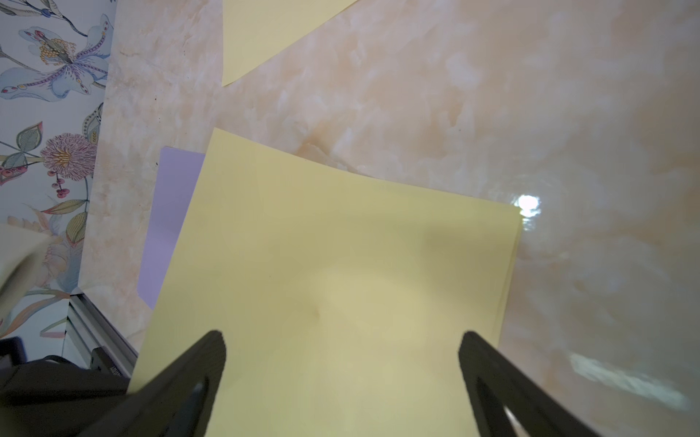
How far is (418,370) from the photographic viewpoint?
146 mm

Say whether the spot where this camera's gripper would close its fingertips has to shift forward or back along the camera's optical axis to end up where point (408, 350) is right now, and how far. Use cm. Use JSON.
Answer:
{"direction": "forward", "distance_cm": 5.5}

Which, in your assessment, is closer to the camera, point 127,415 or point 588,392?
point 127,415

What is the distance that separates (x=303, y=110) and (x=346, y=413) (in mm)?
218

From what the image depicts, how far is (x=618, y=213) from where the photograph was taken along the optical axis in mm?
109

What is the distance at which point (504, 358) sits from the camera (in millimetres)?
79

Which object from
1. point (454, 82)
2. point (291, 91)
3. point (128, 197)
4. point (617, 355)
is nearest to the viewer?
point (617, 355)

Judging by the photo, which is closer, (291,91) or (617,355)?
(617,355)

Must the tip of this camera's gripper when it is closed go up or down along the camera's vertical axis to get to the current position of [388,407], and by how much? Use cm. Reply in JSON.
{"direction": "down", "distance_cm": 6.4}

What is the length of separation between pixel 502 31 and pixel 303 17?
168mm

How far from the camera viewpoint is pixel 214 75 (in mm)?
295

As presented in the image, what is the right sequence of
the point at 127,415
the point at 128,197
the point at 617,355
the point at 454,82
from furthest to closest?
the point at 128,197
the point at 454,82
the point at 617,355
the point at 127,415

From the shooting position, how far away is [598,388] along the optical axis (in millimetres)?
108

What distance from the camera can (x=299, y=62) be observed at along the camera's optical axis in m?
0.222

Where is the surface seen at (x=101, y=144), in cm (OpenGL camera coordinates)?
(-49.6, 12.7, -50.2)

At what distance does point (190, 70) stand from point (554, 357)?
442mm

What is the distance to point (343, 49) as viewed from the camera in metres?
0.197

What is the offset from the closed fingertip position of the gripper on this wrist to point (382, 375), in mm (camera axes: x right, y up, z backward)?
(25, -47, -60)

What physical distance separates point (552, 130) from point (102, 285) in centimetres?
63.4

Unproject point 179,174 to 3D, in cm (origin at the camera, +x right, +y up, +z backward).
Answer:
(-21.1, 4.4, -31.9)

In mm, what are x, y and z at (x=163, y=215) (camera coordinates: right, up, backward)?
(-244, -6, -333)

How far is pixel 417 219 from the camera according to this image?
0.506ft

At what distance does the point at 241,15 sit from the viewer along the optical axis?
275 millimetres

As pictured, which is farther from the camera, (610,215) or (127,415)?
(610,215)

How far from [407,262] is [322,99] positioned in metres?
0.139

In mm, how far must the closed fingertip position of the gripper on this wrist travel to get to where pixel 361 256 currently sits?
79

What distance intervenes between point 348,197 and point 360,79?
0.084 meters
